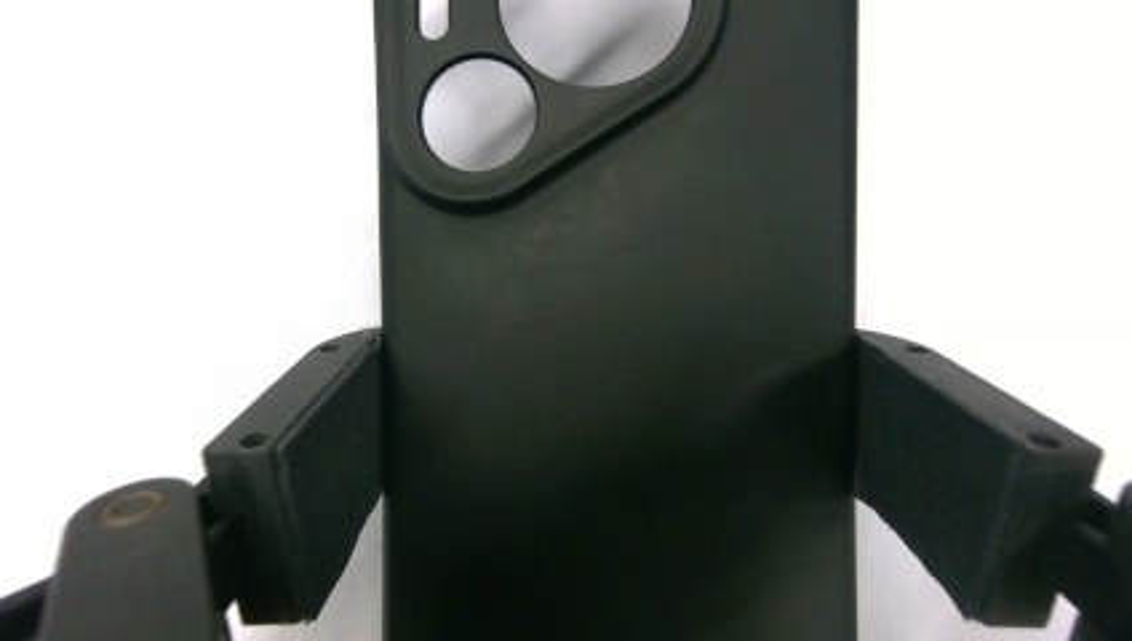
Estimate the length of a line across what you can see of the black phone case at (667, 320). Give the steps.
Real size ≈ 6.8 cm
Opposite edges: (385, 320), (853, 320)
Apparent size = 853 - 385 = 468 px
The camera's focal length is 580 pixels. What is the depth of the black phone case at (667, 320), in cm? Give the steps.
Distance = focal length × real size / apparent size = 580 × 6.8 / 468 = 8.4 cm
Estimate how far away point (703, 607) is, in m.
0.087
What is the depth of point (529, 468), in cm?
8.5
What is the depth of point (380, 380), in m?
0.085
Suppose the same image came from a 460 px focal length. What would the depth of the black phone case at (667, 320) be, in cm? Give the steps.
Distance = focal length × real size / apparent size = 460 × 6.8 / 468 = 6.7 cm
